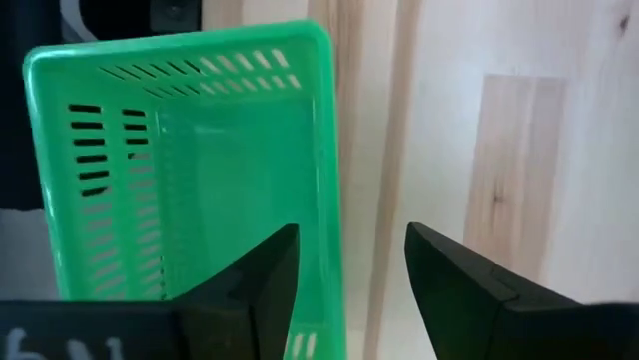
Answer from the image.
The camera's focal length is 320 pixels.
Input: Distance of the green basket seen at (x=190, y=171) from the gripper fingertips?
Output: About 10.6 cm
